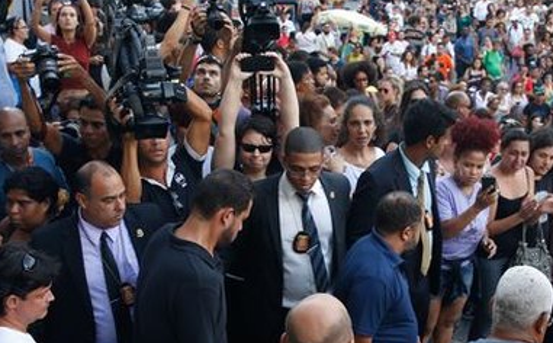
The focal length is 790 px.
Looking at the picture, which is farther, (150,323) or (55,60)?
(55,60)

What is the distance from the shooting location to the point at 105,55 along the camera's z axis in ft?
27.3

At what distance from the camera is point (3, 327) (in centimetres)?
339

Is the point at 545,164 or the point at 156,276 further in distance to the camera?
the point at 545,164

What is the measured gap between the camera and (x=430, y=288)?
17.3 ft

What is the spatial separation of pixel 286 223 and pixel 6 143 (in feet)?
6.12

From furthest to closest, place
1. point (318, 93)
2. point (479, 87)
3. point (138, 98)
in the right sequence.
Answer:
point (479, 87), point (318, 93), point (138, 98)

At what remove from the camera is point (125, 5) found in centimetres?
761

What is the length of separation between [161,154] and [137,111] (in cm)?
36

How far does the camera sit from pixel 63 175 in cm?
579

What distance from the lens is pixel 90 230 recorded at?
4.32m

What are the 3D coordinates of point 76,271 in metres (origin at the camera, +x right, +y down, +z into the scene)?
(-1.05, 0.53, 4.25)

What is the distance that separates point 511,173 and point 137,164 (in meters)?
2.77

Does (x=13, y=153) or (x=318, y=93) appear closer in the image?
(x=13, y=153)

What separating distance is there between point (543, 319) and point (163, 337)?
67.7 inches

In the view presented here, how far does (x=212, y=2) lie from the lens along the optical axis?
6.85 metres

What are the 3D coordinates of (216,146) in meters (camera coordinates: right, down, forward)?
(-0.39, -0.16, 5.35)

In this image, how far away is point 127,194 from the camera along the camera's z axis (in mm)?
4775

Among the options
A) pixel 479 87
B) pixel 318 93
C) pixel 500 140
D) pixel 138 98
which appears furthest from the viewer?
pixel 479 87

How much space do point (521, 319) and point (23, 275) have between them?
2.05m

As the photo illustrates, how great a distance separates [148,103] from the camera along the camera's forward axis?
4.79 meters

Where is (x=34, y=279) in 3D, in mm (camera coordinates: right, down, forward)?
(-1019, 460, 3399)

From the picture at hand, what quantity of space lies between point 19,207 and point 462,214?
2.86 meters
